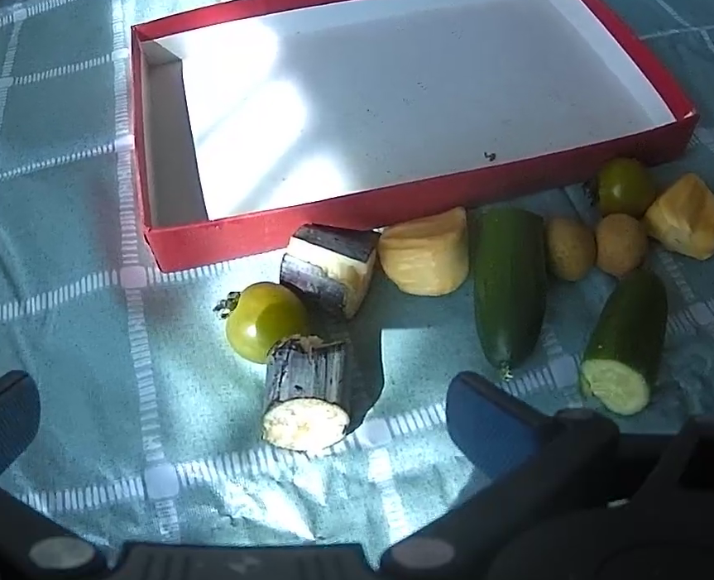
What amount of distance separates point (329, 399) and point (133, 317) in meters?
0.107

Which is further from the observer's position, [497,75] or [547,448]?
[497,75]

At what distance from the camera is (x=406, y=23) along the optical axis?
402 millimetres

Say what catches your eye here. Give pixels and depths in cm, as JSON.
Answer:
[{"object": "red tray", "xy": [347, 221], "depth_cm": 28.9}, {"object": "yellow chunk", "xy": [427, 242], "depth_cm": 27.3}, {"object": "green tomato", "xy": [268, 316], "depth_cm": 25.0}, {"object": "cut cucumber", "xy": [625, 352], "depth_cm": 23.7}, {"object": "whole cucumber", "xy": [510, 287], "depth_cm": 26.1}]

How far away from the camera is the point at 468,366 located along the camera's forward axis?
269 millimetres

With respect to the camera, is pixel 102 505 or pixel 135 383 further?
pixel 135 383

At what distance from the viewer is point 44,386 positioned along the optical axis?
0.852 feet

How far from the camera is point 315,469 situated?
240mm

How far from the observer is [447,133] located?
0.343 metres

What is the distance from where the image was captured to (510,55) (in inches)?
15.13

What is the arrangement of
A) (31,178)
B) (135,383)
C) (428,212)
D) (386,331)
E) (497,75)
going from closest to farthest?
1. (135,383)
2. (386,331)
3. (428,212)
4. (31,178)
5. (497,75)

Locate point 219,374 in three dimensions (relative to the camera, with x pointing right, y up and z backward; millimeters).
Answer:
(-58, -37, -261)

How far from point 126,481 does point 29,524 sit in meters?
0.186

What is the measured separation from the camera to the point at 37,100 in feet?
1.214

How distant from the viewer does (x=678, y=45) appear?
40.5 cm

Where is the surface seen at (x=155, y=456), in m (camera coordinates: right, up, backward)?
(-0.080, -0.070, -0.238)

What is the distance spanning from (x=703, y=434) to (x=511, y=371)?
0.552ft

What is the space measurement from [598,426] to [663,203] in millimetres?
236
